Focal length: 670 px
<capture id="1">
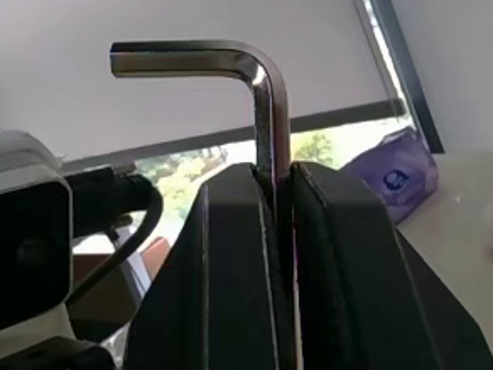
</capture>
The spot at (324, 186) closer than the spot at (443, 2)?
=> yes
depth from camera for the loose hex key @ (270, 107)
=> about 0.097 metres
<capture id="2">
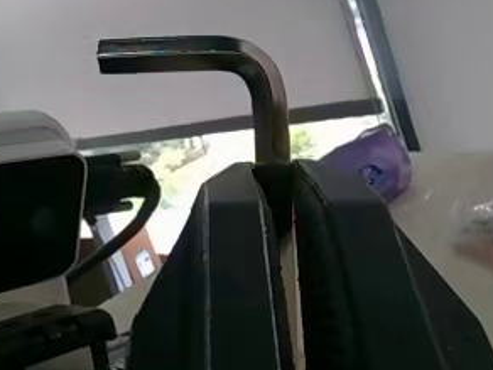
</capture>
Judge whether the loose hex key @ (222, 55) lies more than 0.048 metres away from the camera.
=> yes
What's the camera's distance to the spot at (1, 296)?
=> about 0.182 metres
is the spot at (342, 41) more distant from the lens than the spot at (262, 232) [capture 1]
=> yes
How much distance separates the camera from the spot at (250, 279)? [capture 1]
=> about 0.069 metres
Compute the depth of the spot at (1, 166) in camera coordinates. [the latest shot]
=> about 0.162 metres
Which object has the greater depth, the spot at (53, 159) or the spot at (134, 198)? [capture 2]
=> the spot at (134, 198)
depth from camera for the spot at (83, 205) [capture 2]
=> about 0.185 metres
